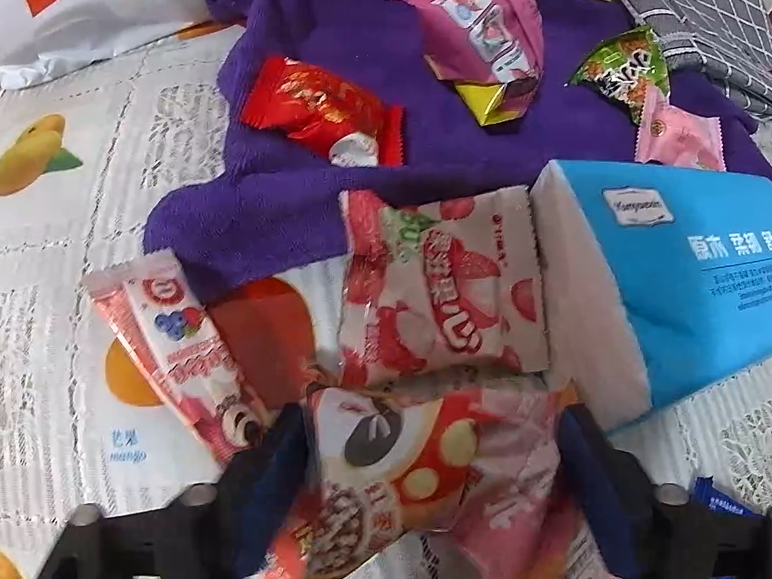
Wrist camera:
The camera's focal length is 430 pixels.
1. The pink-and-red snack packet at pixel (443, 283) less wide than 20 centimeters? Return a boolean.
True
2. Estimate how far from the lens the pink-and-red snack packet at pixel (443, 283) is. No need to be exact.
Around 14 centimeters.
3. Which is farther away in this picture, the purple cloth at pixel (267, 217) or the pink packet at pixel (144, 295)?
The purple cloth, I'd say.
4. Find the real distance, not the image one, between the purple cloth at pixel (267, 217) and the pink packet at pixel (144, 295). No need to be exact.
Straight line: 5 centimeters.
